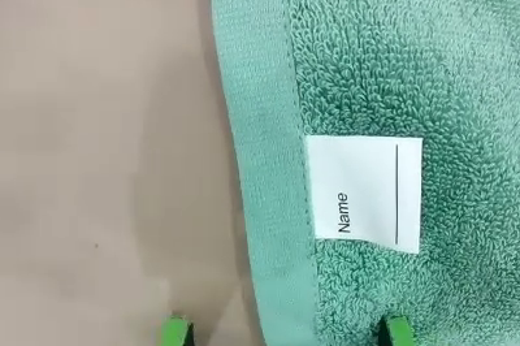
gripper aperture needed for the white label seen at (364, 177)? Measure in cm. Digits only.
3.0

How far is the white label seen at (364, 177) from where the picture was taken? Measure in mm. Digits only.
126

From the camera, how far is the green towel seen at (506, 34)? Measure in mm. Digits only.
112

